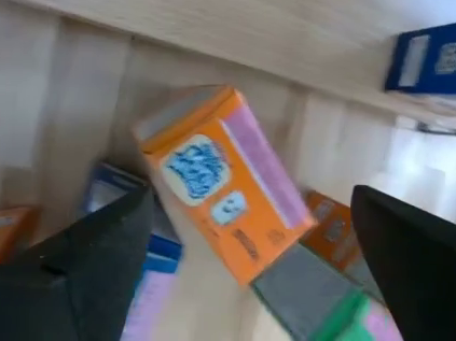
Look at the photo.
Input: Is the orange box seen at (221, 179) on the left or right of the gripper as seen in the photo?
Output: left
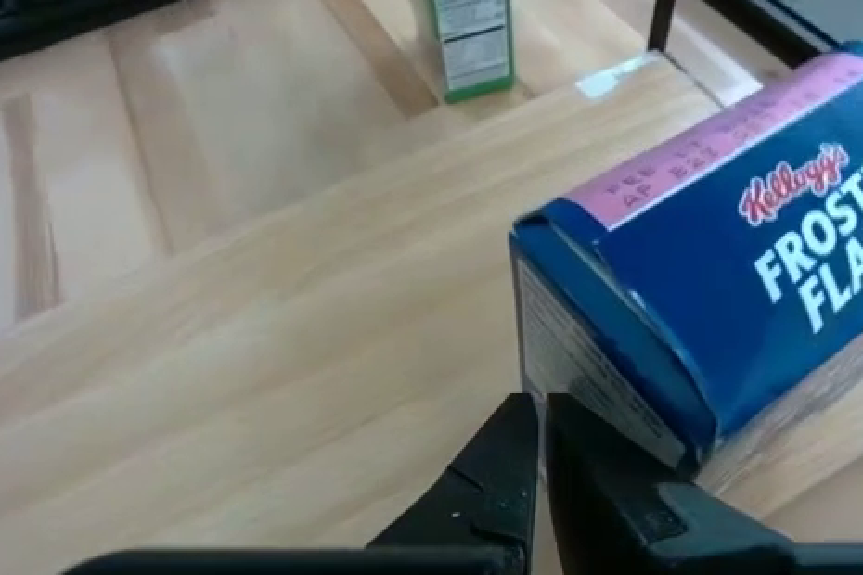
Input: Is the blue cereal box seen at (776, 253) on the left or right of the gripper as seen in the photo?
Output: right
